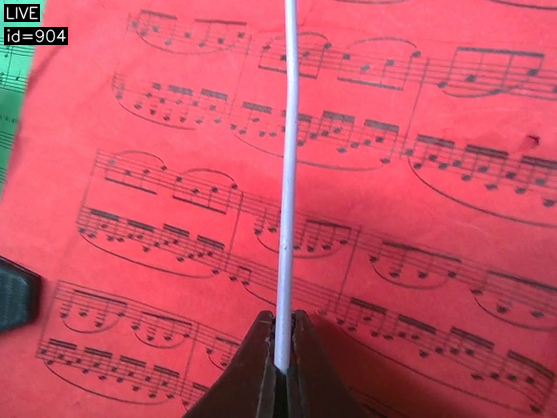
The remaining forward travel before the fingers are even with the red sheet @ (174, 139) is 5.6 centimetres.
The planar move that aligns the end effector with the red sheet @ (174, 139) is 4.2 centimetres to the left and 3.6 centimetres up.
